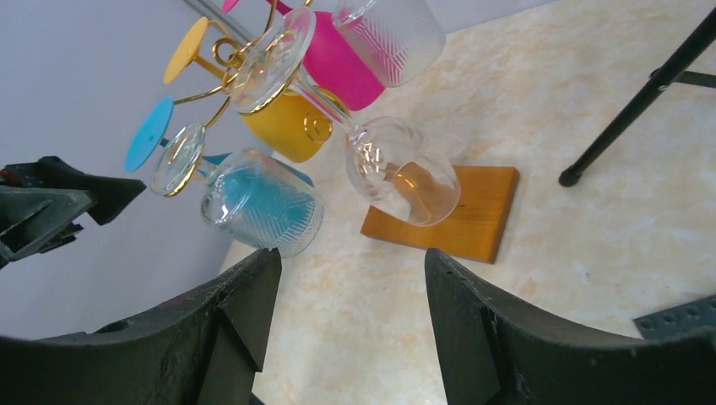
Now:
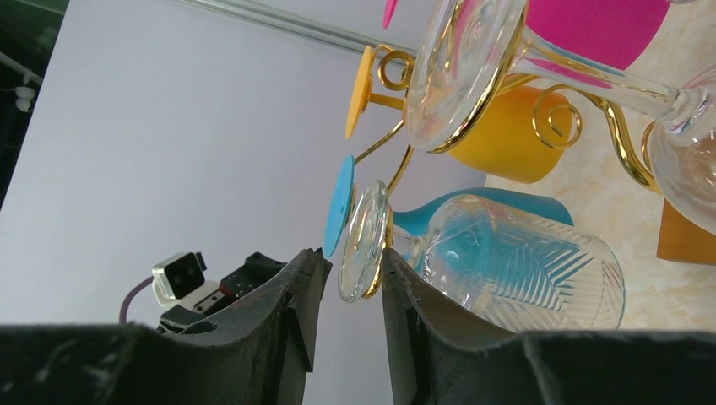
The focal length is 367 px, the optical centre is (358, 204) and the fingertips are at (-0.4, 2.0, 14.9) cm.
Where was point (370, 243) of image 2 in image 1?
[185, 161]
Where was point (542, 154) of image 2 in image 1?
[307, 145]
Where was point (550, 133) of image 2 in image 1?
[313, 131]
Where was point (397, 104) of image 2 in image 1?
[217, 73]
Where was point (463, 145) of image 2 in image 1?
[260, 121]
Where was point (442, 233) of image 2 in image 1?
[232, 167]
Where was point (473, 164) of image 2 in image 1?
[263, 139]
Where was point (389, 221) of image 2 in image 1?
[201, 152]
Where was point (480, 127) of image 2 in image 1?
[274, 111]
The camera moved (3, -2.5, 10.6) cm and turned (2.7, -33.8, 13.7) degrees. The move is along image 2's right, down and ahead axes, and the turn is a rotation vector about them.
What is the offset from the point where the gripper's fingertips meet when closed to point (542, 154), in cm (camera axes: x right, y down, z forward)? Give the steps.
Match in image 1: (307, 145)
Lens distortion: small, but the point shifts too little to triangulate reliably
Estimated depth ~ 28.6 cm
Right of the camera ~ 14.5 cm
Down from the camera ~ -3.9 cm
Offset = (right, down, depth) - fingertips = (14.5, -3.9, 28.6) - (-0.4, 2.0, 14.9) = (14.9, -5.9, 13.7) cm
Between the fingers? no
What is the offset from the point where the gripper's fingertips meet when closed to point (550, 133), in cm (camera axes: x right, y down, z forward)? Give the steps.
Match in image 1: (313, 131)
Lens distortion: small, but the point shifts too little to triangulate reliably
Estimated depth ~ 23.1 cm
Right of the camera ~ 12.3 cm
Down from the camera ~ -4.5 cm
Offset = (right, down, depth) - fingertips = (12.3, -4.5, 23.1) - (-0.4, 2.0, 14.9) = (12.7, -6.5, 8.2) cm
Between the fingers? no
